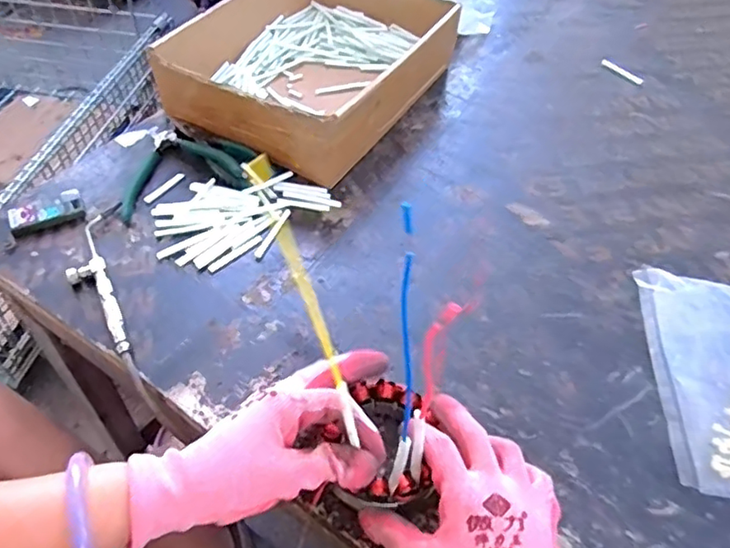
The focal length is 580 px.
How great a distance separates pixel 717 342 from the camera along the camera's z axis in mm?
458

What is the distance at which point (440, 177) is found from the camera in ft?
2.054

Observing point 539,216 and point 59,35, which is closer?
point 539,216

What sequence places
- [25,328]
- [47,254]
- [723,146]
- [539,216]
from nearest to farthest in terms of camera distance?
[47,254], [539,216], [723,146], [25,328]

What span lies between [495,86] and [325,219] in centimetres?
33.6

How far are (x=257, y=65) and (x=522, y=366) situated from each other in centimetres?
49.4

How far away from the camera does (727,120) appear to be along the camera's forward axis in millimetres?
729

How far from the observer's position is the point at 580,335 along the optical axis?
20.18 inches

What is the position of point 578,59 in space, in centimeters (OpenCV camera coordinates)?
(29.9, -30.1, 80.5)

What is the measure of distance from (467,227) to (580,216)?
0.398 feet

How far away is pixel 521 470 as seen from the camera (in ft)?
1.228

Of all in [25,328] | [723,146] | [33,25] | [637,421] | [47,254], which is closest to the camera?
[637,421]

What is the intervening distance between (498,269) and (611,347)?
11.6cm

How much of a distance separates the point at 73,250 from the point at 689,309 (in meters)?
0.530

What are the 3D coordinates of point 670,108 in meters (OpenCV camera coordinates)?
(0.389, -0.212, 0.741)

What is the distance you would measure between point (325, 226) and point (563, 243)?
235mm

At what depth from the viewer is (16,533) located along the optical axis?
0.993ft

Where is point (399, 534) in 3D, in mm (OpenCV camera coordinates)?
(21, 157, 364)

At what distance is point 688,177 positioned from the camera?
0.652m

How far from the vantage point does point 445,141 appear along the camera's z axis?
677mm

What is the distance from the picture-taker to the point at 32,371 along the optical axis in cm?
99.4

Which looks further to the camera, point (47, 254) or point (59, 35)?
point (59, 35)

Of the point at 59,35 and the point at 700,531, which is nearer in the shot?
the point at 700,531
